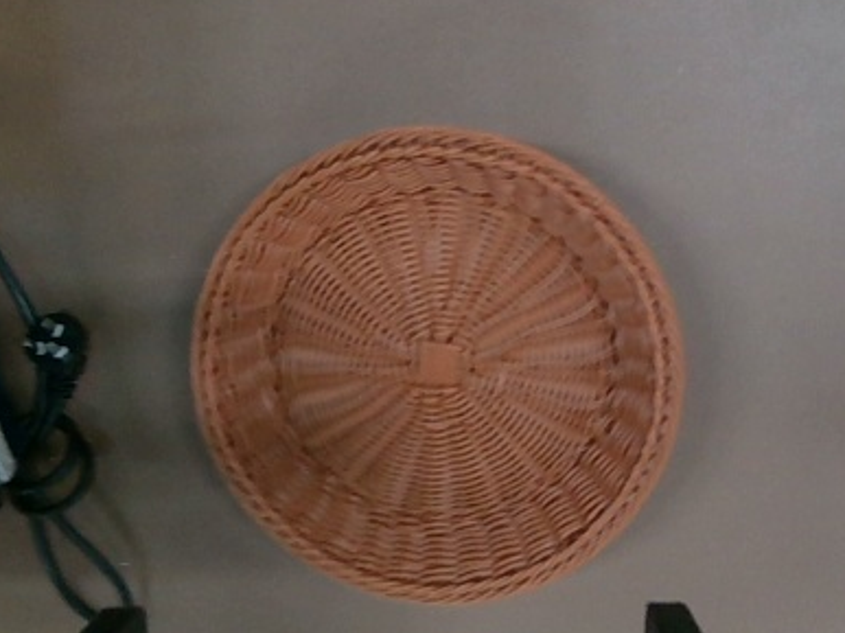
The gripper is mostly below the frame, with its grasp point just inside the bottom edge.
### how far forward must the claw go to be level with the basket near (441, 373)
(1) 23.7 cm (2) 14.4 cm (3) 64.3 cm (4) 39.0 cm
4

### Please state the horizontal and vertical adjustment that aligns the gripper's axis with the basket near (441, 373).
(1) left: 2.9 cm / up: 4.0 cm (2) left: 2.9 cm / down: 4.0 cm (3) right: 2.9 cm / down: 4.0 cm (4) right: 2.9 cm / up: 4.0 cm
2

